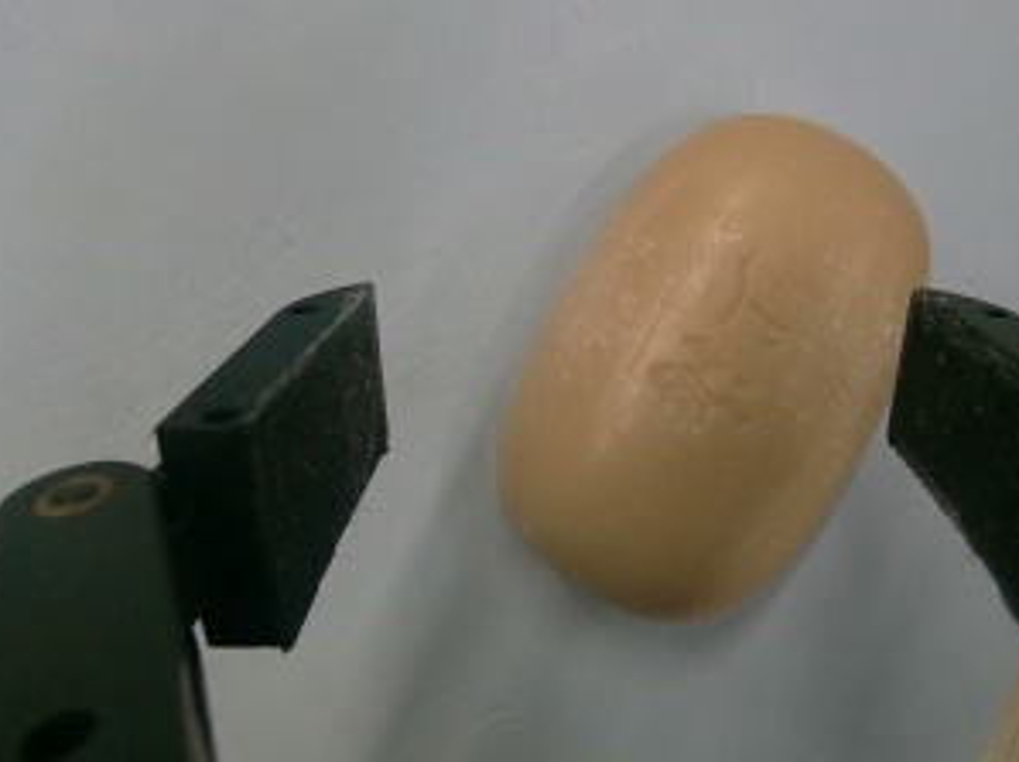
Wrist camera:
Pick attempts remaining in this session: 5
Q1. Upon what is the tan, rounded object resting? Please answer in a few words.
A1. On a pale grey surface

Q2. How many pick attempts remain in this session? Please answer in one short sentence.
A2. There are 5 pick attempts remaining in this session.

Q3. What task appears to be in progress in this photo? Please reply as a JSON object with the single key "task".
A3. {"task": "grasping the bar of soap"}

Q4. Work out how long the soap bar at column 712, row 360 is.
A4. Estimated 3.6 in.

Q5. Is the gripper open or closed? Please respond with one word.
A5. Open

